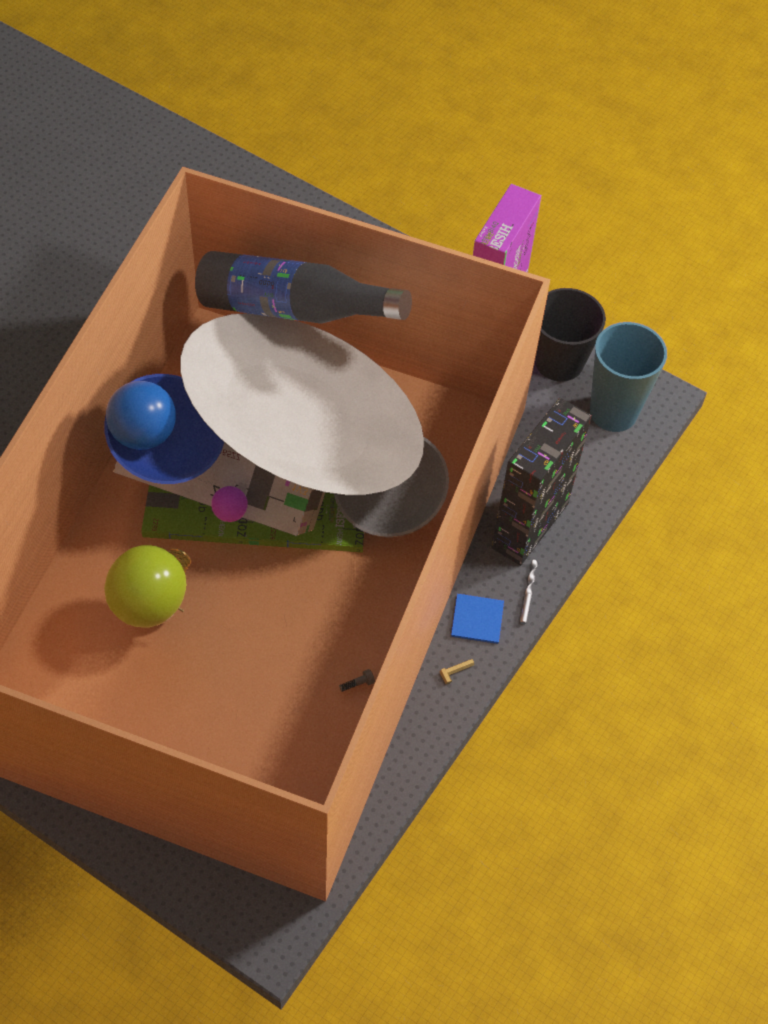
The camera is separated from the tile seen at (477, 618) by 1.55 m.
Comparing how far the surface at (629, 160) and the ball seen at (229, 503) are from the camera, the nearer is the ball seen at (229, 503).
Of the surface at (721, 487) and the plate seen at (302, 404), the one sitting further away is the surface at (721, 487).
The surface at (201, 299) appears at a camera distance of 1.60 m.
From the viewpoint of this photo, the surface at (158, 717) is 1.48 m away.
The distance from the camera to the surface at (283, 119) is 2.95 m.
